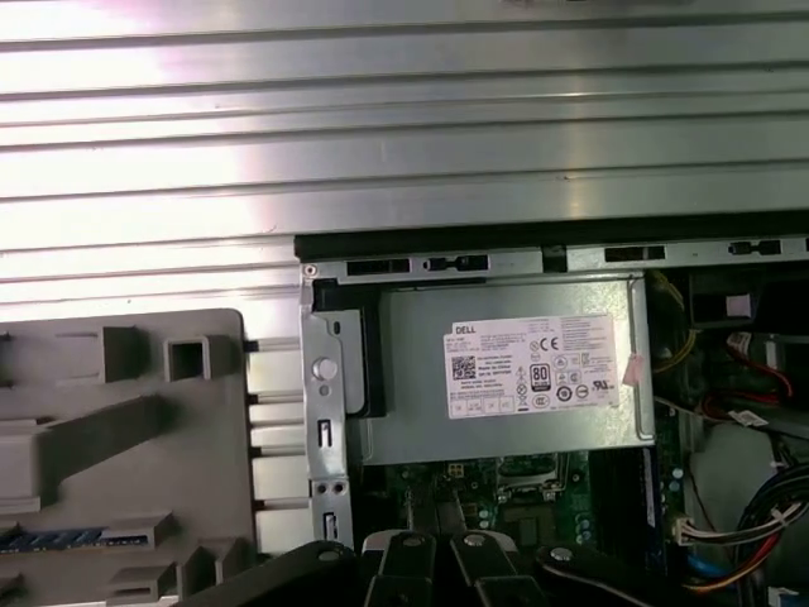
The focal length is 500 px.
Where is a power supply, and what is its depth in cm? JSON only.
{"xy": [506, 367], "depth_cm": 22.4}
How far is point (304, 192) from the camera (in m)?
0.383
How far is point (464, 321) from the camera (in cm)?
22.4
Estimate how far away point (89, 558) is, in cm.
36.3
